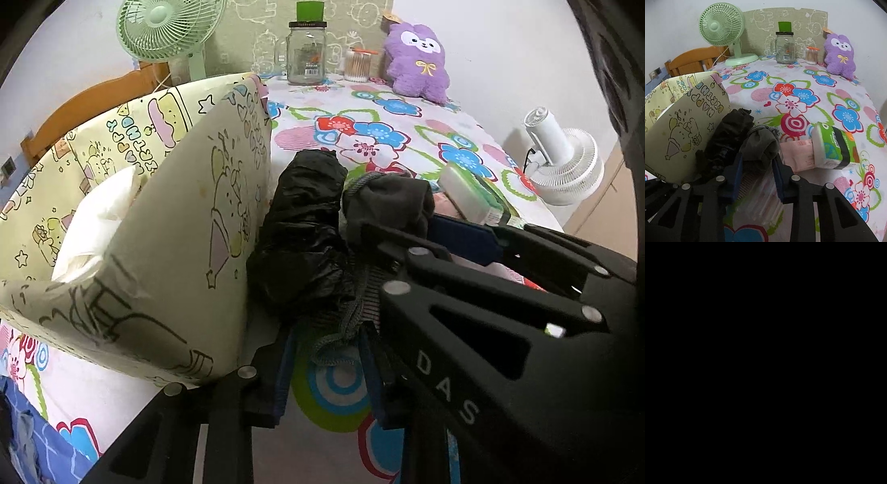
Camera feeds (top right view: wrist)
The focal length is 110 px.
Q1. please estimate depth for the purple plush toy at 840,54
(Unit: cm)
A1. 31.2 cm

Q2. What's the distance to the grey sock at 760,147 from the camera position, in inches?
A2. 4.1 in

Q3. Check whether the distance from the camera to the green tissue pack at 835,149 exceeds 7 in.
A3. no

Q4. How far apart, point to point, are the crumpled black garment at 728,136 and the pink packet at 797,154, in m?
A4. 0.087 m

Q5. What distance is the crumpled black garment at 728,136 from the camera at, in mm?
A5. 133 mm

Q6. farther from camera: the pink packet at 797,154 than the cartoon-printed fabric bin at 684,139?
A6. yes

